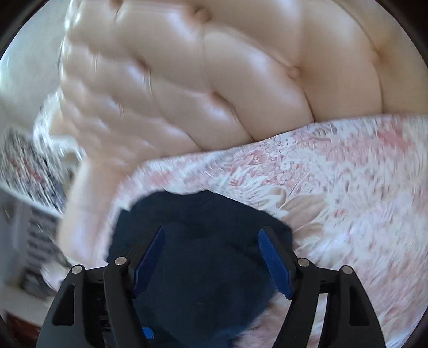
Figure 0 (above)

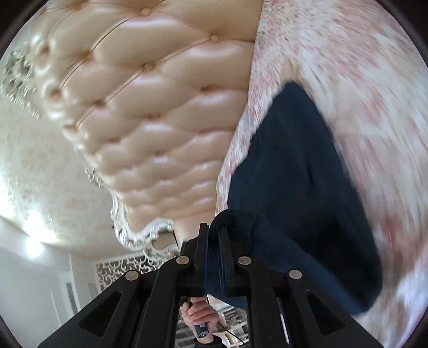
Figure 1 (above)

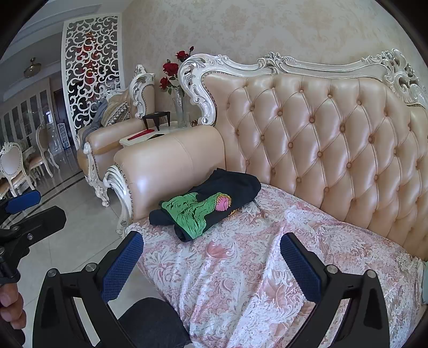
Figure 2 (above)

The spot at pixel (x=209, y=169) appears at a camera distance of six hundred ninety-three millimetres.
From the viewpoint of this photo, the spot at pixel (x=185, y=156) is six hundred eight millimetres away.
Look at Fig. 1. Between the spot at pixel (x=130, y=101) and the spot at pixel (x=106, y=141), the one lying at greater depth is the spot at pixel (x=106, y=141).
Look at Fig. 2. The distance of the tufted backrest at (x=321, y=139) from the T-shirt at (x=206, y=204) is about four hundred sixty-seven millimetres.
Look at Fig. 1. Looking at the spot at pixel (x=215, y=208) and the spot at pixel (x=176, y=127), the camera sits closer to the spot at pixel (x=176, y=127).
